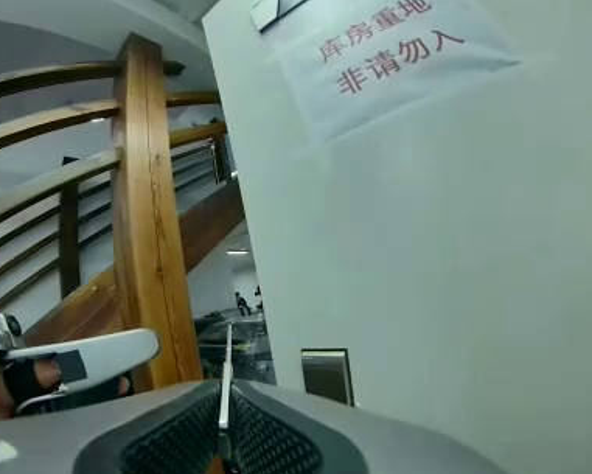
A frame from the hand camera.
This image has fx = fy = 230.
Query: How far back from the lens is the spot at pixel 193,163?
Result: The camera is 2720 mm from the spot at pixel 193,163.
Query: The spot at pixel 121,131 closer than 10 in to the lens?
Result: No.
